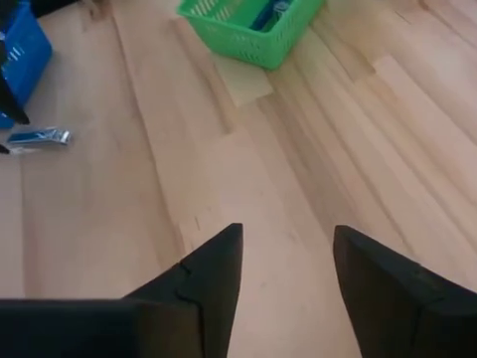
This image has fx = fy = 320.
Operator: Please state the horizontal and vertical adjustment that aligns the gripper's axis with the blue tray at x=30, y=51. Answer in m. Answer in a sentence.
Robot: The sideways and vertical offset from the gripper's axis to the blue tray at x=30, y=51 is 0.283 metres left and 0.066 metres up.
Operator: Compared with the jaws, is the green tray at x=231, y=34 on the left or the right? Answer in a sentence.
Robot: To grasp the green tray at x=231, y=34, the jaws have to slide left.
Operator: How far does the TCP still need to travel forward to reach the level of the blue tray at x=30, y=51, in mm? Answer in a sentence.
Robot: Along where the gripper points, the separation between its tips and the blue tray at x=30, y=51 is 304 millimetres.
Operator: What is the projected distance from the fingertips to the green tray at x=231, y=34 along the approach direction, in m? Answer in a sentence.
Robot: In the pointing direction, the distance still to close between the jaws and the green tray at x=231, y=34 is 0.235 metres.
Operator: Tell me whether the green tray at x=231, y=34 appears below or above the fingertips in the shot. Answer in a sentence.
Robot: In the shot, the green tray at x=231, y=34 is above the fingertips.
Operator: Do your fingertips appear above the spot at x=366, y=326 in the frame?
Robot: Yes.
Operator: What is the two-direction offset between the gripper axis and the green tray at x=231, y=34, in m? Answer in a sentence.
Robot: Aligning the claw with the green tray at x=231, y=34 in gripper coordinates takes 0.042 metres left and 0.078 metres up.
